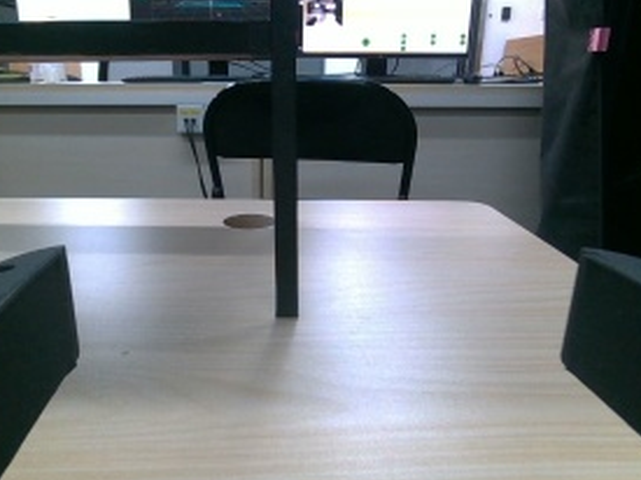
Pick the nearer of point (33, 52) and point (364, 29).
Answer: point (33, 52)
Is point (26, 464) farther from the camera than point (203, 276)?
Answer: no
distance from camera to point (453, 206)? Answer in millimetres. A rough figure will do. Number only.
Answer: 552
